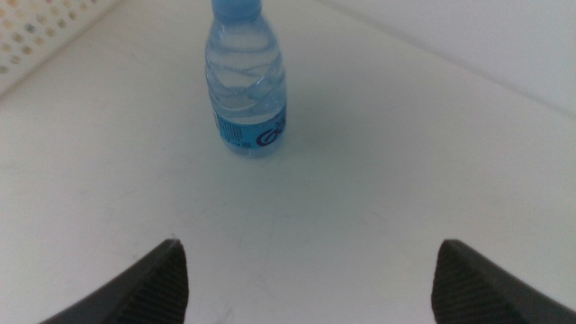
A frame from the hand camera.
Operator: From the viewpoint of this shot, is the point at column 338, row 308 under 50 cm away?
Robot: yep
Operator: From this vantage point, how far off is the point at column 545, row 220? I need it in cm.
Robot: Roughly 37.6 cm from the viewpoint.
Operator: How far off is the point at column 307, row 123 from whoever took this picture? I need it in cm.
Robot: Its depth is about 42.2 cm.
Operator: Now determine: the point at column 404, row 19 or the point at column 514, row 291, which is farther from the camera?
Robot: The point at column 404, row 19 is the more distant one.
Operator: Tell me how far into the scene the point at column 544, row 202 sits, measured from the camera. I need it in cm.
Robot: That's 38.6 cm.
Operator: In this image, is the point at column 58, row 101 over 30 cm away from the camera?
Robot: yep
